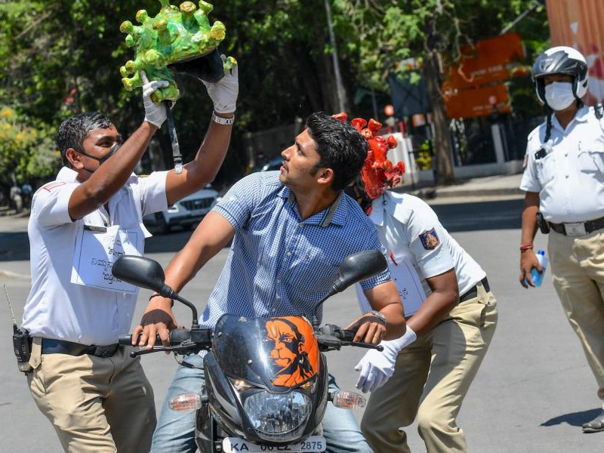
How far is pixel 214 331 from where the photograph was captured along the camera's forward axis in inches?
142

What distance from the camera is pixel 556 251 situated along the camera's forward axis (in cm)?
668

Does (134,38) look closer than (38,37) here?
Yes

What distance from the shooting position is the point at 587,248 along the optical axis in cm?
648

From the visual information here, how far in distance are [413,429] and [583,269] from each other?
1.59 meters

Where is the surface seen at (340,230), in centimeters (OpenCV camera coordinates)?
(14, 2, 416)

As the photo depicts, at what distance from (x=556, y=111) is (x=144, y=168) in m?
45.4

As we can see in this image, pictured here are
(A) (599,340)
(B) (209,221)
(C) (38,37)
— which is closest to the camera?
(B) (209,221)

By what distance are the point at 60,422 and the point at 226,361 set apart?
127cm

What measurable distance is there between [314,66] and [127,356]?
34740mm

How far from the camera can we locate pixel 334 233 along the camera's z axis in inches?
164

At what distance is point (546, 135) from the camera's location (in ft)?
22.1

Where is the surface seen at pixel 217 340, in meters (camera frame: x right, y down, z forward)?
(-0.27, 0.36, 3.55)

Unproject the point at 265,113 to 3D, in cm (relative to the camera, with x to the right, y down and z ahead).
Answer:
(-155, -477, 4786)

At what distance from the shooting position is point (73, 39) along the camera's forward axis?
34.5 m

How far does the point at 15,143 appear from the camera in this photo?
54769 millimetres

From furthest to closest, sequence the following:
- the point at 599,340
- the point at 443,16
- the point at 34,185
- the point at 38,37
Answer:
1. the point at 34,185
2. the point at 38,37
3. the point at 443,16
4. the point at 599,340

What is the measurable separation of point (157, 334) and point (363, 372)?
92 cm

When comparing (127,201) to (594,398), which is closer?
(127,201)

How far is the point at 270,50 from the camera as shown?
41104mm

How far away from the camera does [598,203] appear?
646 cm

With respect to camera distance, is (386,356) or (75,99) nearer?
(386,356)

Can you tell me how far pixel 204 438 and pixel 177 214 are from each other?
25.1 metres
